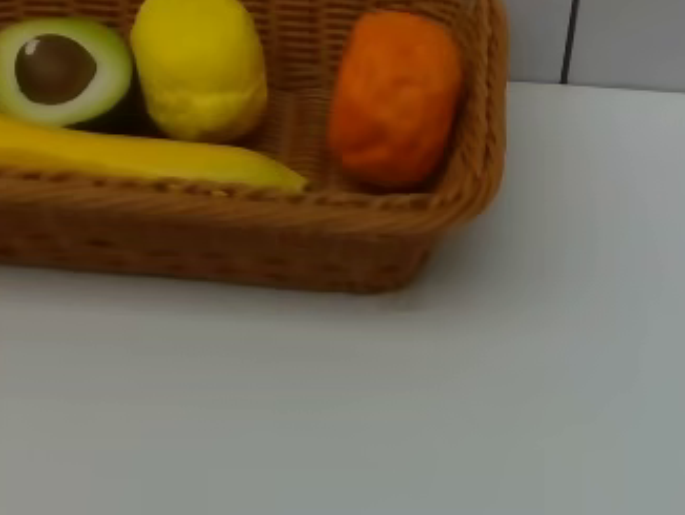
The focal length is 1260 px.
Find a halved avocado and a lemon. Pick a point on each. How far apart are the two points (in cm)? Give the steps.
Halved avocado: pixel (57, 70), depth ~ 55.9 cm
Lemon: pixel (192, 38), depth ~ 55.1 cm
Difference in the image plane ~ 6.1 cm
Depth difference = 55.9 - 55.1 = 0.8 cm
Straight-line distance = sqrt(difference in the image plane**2 + depth difference**2) = sqrt(6.1**2 + 0.8**2) = 6.2 cm
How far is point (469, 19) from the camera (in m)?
0.603
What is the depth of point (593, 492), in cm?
48.8
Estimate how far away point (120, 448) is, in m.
0.492
